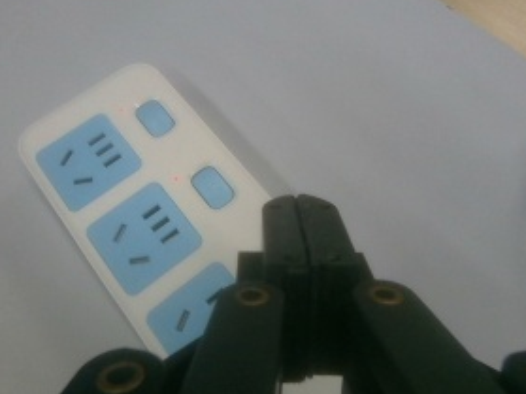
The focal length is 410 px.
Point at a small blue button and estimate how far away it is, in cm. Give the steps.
Pixel: (212, 185)
Edges: (198, 170), (227, 205)
Size in the image = sqrt((227 - 198)^2 + (205 - 170)^2) = 45 px
True size: about 1.9 cm
Distance from the camera = focal length * true size / size in the image = 410 * 1.9 / 45 = 17.3 cm
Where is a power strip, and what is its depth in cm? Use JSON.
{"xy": [144, 210], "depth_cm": 16.2}
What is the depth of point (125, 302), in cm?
15.0
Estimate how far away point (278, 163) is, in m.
0.201
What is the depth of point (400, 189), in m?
0.197
